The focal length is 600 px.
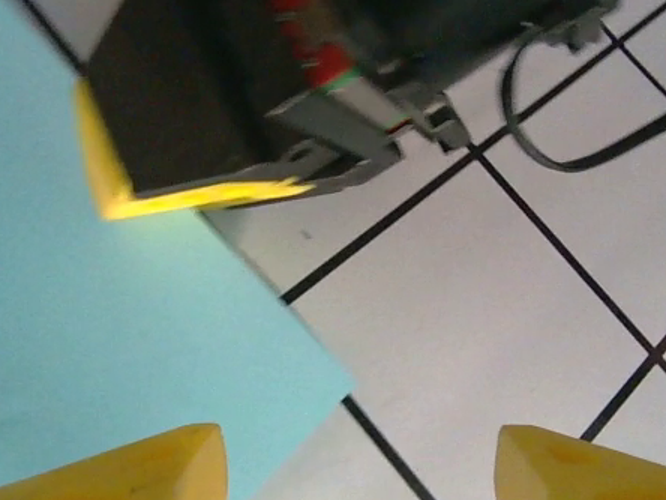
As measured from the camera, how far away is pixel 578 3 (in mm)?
123

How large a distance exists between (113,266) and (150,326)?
0.073 ft

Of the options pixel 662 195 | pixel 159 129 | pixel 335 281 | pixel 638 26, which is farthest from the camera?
pixel 638 26

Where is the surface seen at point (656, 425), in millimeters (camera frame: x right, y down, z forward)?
(114, 62, 206)

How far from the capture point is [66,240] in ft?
0.60

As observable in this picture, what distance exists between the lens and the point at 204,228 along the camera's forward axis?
0.20 meters

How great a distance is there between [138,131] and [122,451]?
0.08m

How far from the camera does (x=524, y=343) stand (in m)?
0.21

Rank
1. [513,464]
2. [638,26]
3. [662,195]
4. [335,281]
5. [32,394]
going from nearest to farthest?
[513,464]
[32,394]
[335,281]
[662,195]
[638,26]

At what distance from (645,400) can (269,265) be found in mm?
142

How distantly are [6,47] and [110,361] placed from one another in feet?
0.37

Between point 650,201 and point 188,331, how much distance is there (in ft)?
0.61

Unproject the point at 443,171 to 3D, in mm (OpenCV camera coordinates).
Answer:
(41, -29, 221)

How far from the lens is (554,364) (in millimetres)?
206

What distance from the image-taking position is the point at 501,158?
229 millimetres

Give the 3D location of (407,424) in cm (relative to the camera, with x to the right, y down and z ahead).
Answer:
(2.4, 5.5, 18.8)

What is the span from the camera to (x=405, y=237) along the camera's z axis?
209mm

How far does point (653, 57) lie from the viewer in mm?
265

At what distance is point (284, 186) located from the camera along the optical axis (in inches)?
5.94

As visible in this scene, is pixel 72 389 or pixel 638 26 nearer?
pixel 72 389

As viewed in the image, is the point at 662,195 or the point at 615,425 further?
the point at 662,195

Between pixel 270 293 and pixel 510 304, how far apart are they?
0.09 meters

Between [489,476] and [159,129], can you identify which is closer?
[159,129]
